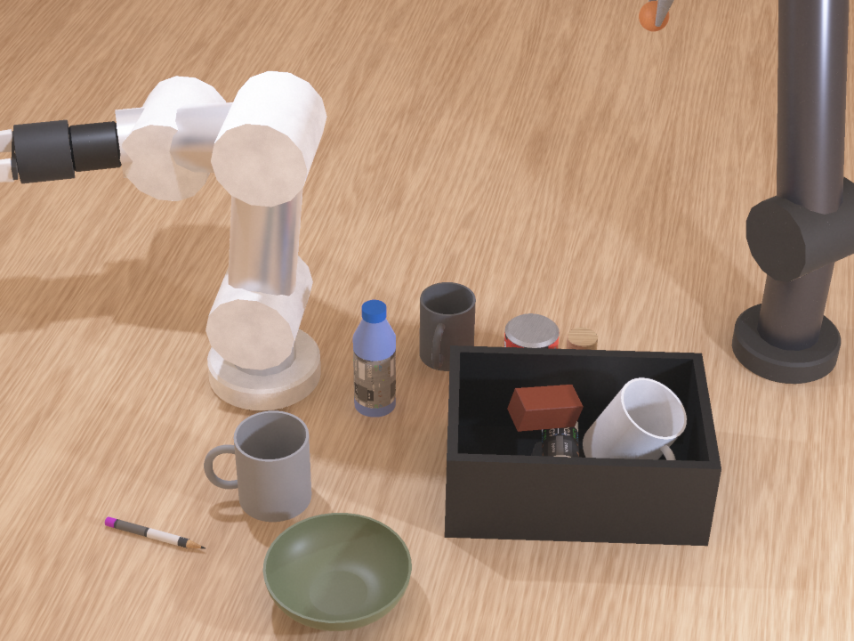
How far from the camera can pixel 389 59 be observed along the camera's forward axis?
104.39 inches

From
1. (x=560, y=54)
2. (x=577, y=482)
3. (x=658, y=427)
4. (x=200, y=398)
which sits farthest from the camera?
(x=560, y=54)

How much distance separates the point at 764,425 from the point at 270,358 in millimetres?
617

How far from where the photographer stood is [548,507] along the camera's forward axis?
1734mm

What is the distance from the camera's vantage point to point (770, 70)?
8.648 ft

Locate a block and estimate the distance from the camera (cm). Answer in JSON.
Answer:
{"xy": [544, 407], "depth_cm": 178.5}

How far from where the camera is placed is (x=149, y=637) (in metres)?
1.65

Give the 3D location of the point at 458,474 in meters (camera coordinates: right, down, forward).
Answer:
(0.035, 0.170, 1.707)

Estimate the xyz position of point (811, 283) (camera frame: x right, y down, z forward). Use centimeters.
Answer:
(47.7, -4.6, 192.0)

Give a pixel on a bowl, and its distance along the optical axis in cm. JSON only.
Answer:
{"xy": [337, 571], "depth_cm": 172.0}

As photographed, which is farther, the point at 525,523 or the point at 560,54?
the point at 560,54

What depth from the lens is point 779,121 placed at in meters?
1.84

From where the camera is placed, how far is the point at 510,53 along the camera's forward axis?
2672 mm

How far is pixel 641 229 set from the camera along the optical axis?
7.412ft

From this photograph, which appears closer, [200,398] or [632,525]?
[632,525]

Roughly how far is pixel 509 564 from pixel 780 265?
1.669ft

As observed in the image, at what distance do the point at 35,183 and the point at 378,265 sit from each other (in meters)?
0.56

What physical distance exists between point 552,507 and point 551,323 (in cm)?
25.5

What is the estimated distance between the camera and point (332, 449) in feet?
6.17
